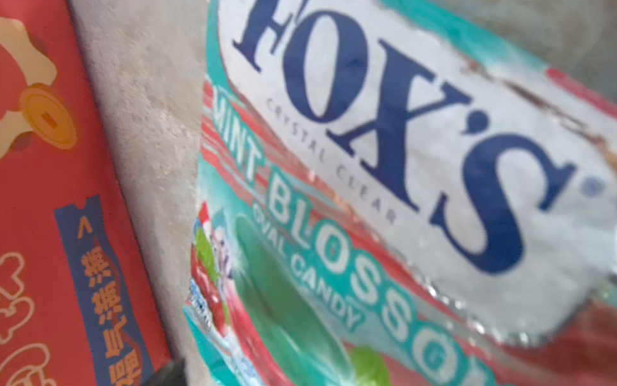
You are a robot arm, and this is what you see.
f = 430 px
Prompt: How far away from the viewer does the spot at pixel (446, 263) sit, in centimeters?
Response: 6.5cm

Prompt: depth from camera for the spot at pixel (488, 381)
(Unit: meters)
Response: 0.067m

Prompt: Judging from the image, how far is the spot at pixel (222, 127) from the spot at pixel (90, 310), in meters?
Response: 0.123m

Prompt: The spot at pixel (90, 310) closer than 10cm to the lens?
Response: No

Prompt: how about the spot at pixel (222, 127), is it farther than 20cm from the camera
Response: No

